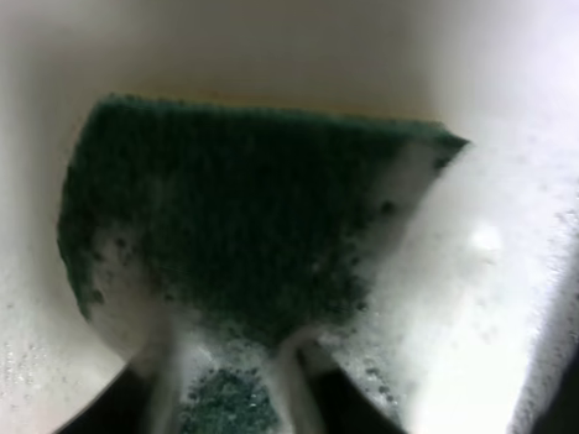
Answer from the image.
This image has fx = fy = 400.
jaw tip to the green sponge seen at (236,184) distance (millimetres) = 44
